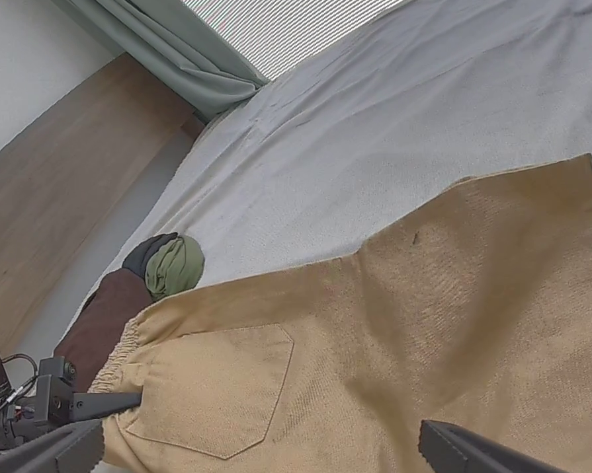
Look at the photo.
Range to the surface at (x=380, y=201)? About 339 mm
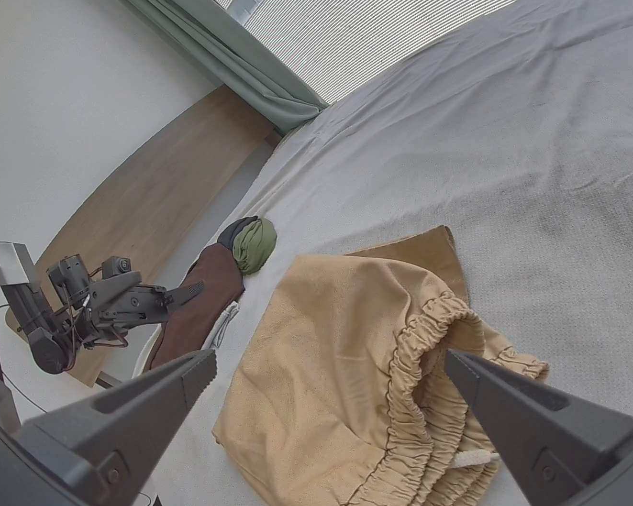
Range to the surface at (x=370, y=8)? About 738 mm
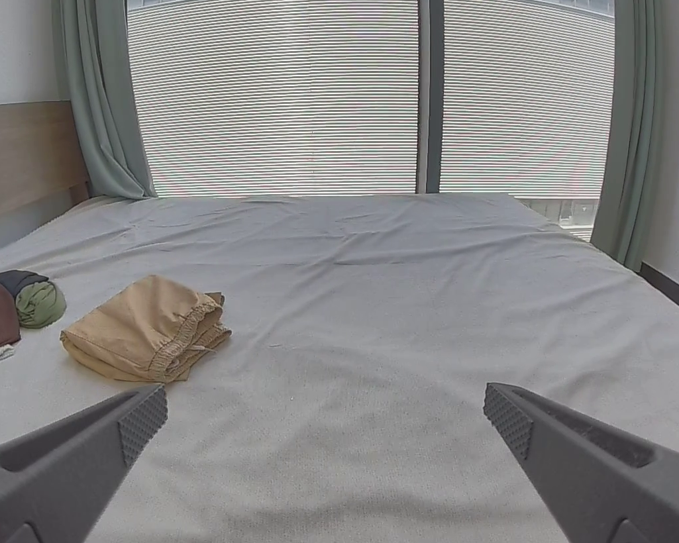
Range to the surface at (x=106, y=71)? About 1117 mm
